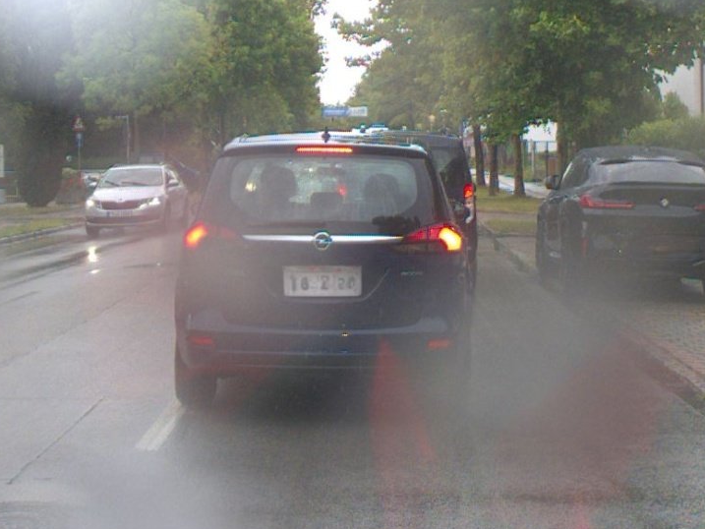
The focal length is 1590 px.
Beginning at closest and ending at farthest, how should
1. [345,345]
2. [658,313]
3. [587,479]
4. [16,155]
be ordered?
[587,479] < [345,345] < [658,313] < [16,155]

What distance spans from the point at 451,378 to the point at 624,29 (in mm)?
20434

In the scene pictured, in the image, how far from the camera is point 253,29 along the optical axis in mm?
63788

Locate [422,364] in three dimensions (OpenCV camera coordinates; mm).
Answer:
(391, 531, 8923)

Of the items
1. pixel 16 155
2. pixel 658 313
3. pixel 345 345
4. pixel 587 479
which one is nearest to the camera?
pixel 587 479

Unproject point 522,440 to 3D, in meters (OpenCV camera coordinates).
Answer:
(0.93, 0.91, 8.71)

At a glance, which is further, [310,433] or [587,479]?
[310,433]

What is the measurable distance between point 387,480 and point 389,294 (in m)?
0.98

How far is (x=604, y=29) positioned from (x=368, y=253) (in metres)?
20.4

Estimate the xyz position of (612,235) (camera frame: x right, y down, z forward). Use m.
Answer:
(2.79, -0.29, 17.00)

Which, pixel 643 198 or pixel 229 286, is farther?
pixel 643 198

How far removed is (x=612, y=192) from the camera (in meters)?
17.0

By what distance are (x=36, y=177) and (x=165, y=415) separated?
153 feet

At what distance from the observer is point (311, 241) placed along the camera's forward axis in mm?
8975

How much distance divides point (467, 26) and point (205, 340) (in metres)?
24.1

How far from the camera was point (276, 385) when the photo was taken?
9.00 meters

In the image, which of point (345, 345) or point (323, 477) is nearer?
point (323, 477)

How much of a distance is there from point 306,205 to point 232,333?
81cm

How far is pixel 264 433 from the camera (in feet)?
29.3

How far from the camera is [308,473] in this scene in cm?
899

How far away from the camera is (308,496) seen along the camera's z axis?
8923 mm

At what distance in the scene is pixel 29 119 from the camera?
5418cm

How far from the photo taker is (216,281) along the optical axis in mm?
8989
